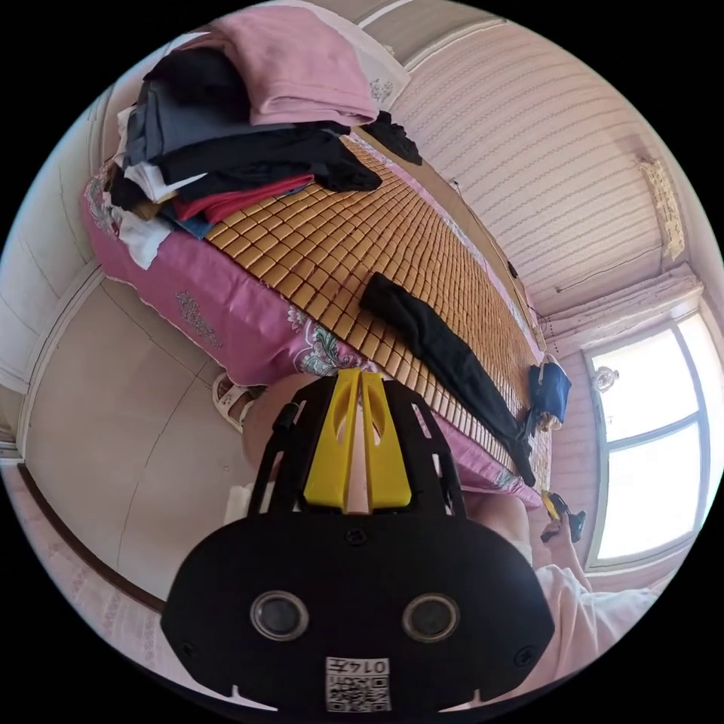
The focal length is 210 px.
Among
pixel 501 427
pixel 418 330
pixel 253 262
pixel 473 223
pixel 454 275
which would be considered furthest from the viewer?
pixel 473 223

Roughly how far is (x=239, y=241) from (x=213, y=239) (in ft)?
0.149

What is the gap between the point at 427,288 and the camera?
1.776ft

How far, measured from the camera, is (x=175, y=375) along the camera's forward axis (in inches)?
24.09

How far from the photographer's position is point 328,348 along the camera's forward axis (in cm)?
34.4

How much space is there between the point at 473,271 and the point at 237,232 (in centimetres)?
99.1

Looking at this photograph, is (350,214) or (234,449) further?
(234,449)

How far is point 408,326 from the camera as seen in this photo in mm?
402

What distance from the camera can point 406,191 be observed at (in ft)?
2.412

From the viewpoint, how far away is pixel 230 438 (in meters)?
0.688

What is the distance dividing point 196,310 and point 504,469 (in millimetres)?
988

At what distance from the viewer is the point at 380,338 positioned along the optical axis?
1.271 feet

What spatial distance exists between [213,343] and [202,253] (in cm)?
21.0

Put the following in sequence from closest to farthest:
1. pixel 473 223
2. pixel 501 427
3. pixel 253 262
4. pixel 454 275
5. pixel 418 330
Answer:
pixel 253 262 < pixel 418 330 < pixel 501 427 < pixel 454 275 < pixel 473 223

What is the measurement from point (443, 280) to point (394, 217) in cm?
26.3

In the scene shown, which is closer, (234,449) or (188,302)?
(188,302)

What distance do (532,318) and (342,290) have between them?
2.191 m

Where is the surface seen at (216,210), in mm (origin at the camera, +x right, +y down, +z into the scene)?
(-218, -236, 212)

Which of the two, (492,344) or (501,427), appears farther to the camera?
(492,344)

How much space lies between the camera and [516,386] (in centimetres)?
83.8

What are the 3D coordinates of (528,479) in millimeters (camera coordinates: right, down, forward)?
(708, 468, 678)

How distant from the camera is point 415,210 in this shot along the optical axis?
70.2 cm

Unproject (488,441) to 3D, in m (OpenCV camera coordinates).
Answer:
(0.370, 0.211, 0.548)
